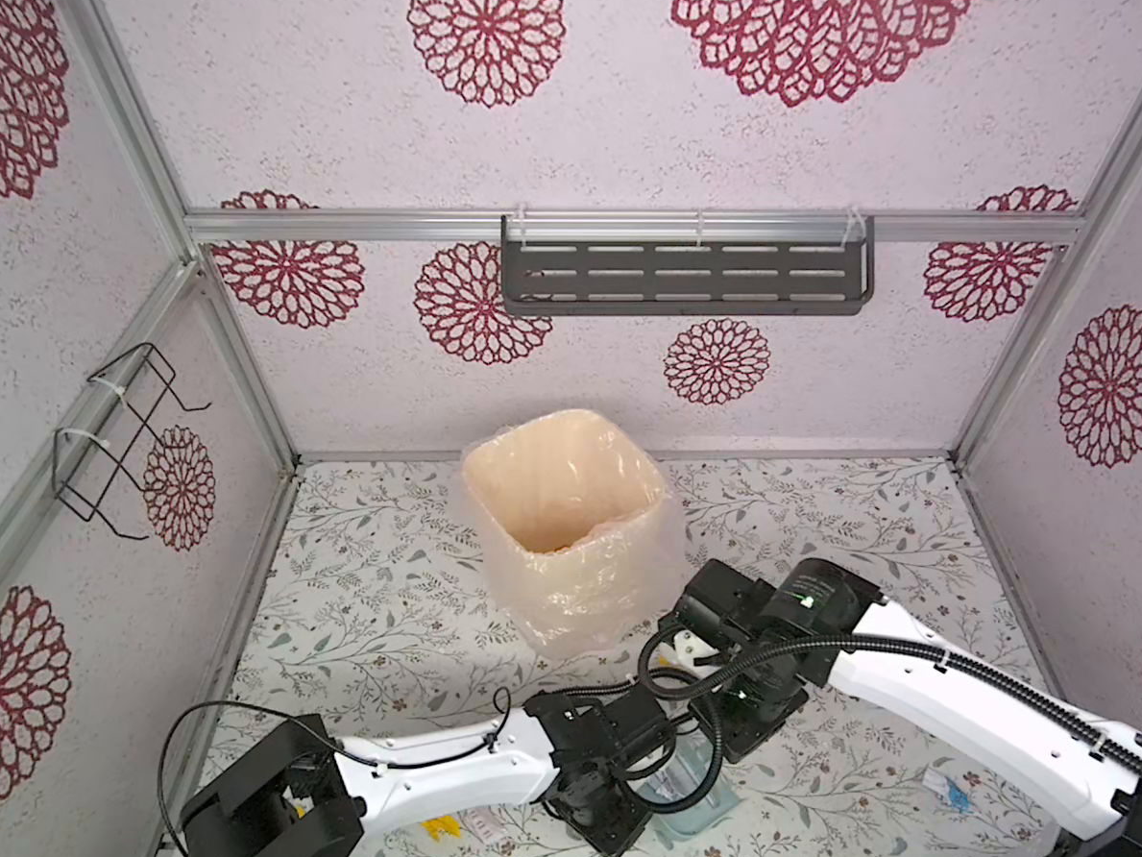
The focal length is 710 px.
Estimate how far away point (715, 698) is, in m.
0.65
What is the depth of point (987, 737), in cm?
45.6
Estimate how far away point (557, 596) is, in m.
0.80
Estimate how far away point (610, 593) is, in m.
0.81
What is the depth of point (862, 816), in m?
0.86
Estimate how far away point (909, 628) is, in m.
0.49
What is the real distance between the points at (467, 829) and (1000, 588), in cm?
83.7
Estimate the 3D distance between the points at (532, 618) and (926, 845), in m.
0.54
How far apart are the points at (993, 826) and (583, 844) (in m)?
0.49
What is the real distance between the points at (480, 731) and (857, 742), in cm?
57.6
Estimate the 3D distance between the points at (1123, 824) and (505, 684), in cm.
70.8
